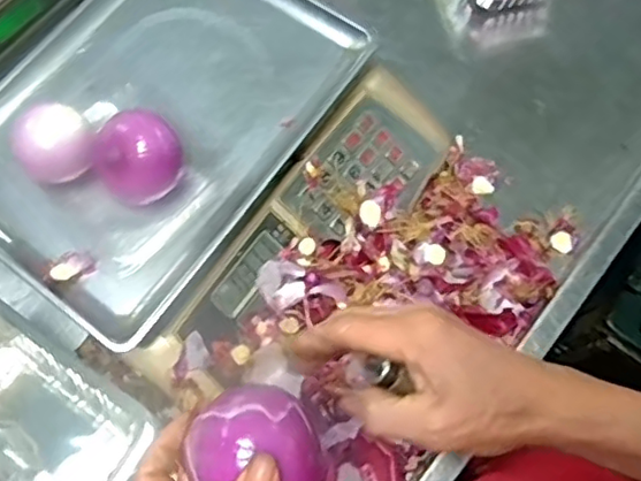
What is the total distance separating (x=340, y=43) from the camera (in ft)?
1.87

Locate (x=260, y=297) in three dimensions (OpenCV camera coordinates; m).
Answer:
(-0.050, 0.045, 0.556)

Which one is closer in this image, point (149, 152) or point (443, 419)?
point (443, 419)

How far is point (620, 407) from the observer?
34.7 cm

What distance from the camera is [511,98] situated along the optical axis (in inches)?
26.69

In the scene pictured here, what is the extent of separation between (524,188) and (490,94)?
3.97 inches

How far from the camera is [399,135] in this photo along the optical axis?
0.61m

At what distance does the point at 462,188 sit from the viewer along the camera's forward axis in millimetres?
631

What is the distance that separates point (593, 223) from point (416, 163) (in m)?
0.17

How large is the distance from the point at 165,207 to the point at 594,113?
437mm

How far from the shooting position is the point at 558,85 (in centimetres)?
68.7

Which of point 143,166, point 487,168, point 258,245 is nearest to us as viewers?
point 143,166

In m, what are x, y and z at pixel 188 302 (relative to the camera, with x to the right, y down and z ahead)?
(-0.105, 0.048, 0.535)

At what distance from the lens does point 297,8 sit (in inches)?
22.94

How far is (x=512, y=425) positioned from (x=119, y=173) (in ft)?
1.00

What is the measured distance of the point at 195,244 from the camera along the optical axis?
1.701 feet

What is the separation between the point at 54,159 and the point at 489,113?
0.41 meters

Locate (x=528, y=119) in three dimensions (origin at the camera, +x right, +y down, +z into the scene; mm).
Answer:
(204, -121, 673)

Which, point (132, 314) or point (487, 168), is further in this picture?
point (487, 168)

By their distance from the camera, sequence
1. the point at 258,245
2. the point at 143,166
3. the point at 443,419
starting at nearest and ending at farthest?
the point at 443,419
the point at 143,166
the point at 258,245

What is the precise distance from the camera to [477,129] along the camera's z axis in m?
0.67

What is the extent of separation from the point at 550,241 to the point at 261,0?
13.44 inches
